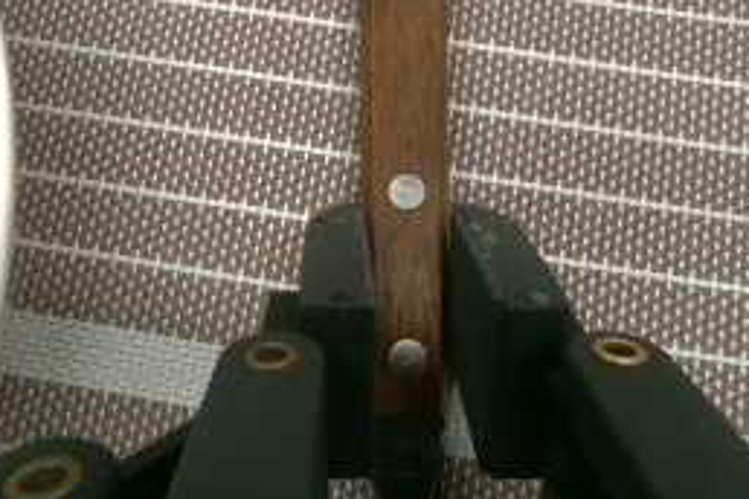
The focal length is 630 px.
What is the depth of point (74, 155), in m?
0.117
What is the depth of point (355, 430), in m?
0.075
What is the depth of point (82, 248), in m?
0.114
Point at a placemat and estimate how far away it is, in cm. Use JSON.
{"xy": [634, 47], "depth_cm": 11.9}
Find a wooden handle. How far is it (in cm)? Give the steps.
Position in the image: (416, 91)
Endpoints: (364, 174), (445, 173)
Apparent size = sqrt((445 - 364)^2 + (174 - 173)^2) = 81 px
Physical size: about 1.2 cm
Distance = focal length * physical size / apparent size = 630 * 1.2 / 81 = 9.3 cm
